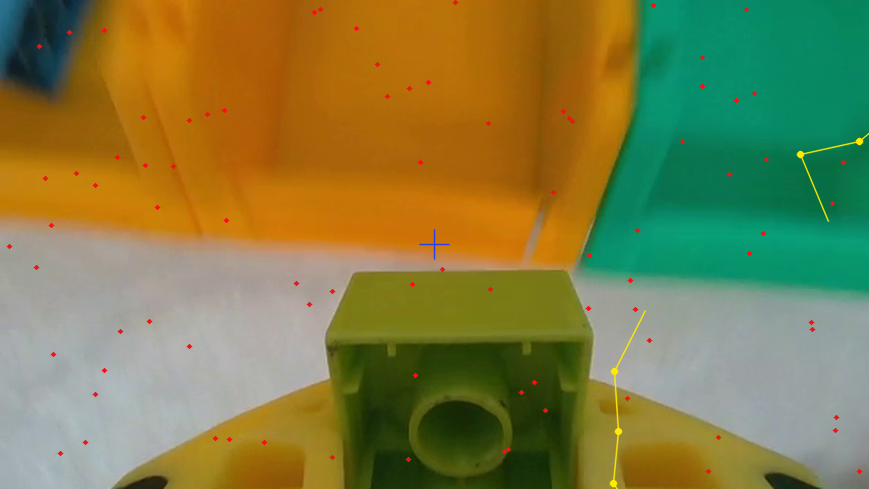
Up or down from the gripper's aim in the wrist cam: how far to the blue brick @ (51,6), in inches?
up: 1.8 inches

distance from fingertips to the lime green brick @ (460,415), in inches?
0.9 inches

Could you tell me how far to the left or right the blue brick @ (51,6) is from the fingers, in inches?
left: 5.7 inches

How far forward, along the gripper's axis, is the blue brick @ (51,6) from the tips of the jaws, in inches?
5.7 inches

